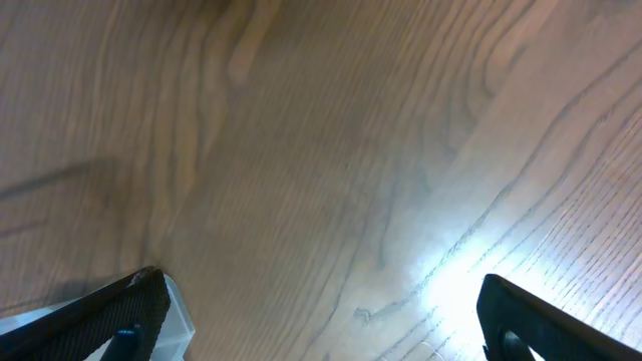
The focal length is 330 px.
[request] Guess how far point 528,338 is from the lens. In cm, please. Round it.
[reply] 7 cm
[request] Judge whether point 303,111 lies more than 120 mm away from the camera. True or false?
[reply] True
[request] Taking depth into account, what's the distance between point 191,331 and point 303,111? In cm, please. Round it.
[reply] 23 cm
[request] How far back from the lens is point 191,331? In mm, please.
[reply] 308 mm
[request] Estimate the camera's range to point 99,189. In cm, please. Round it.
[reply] 29 cm
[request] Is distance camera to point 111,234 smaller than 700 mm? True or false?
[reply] True
